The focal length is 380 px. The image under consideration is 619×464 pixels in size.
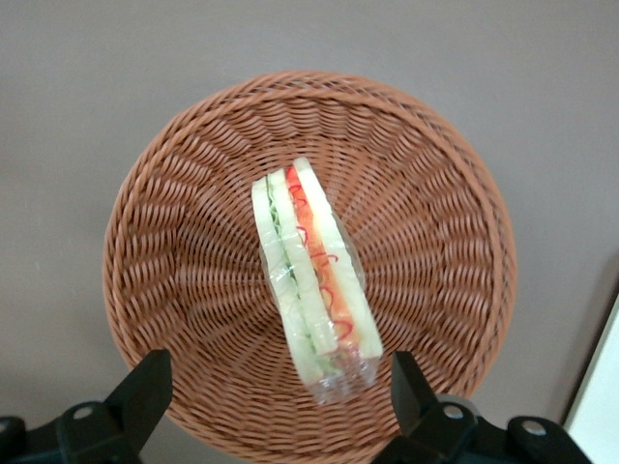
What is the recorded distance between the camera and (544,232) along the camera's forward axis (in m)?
0.315

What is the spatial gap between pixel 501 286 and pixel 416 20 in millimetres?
210

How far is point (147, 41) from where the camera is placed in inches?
11.37

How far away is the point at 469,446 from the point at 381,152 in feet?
0.743

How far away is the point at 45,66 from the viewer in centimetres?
29.1

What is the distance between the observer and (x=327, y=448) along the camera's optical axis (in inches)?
11.61

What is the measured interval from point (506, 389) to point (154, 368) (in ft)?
1.056

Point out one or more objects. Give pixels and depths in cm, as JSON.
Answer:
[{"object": "sandwich", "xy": [309, 270], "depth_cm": 21.4}, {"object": "reddish-brown wicker basket", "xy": [193, 243], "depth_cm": 30.1}]

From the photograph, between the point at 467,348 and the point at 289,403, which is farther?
the point at 289,403

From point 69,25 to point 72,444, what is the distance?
0.316 meters

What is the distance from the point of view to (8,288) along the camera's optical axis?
32.0cm

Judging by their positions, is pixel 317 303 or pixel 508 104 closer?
pixel 317 303

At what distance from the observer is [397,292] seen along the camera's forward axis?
0.305 metres

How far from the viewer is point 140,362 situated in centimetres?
13.4

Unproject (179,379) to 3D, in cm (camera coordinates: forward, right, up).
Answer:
(29.2, -10.4, -11.1)

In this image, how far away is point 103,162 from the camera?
0.996 feet

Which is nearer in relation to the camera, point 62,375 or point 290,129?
point 290,129

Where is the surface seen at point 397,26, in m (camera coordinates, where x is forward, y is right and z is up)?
(0.289, 0.066, 0.163)
